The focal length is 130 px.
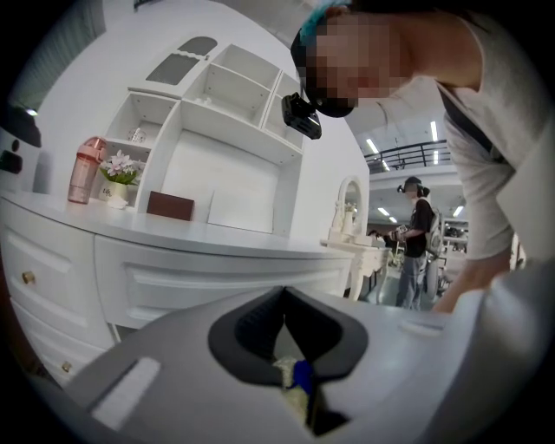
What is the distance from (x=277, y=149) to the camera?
2.356 feet

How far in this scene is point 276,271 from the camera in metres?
0.236

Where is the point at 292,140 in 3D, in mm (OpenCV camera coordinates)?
(83, -585, 825)

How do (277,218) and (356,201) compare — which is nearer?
(277,218)

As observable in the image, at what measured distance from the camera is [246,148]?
742 mm

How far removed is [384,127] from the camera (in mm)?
3509

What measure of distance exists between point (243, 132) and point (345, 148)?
4.603 feet

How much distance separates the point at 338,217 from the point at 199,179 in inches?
50.93

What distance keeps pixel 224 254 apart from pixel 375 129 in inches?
251.75

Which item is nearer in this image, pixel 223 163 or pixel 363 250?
pixel 223 163

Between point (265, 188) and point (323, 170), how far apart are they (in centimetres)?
65.1

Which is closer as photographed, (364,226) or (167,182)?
(167,182)

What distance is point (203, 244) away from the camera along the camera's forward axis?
0.166 meters

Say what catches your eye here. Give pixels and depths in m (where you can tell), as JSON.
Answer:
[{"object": "pink bottle", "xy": [84, 169]}, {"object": "small flower pot", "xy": [118, 173]}, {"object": "brown box", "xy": [170, 205], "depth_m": 0.465}]

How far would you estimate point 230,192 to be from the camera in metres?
0.730

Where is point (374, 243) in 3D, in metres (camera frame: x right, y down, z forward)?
(0.829, 0.170, 1.014)

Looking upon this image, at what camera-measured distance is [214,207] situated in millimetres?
670

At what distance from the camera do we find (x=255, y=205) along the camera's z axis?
0.814m
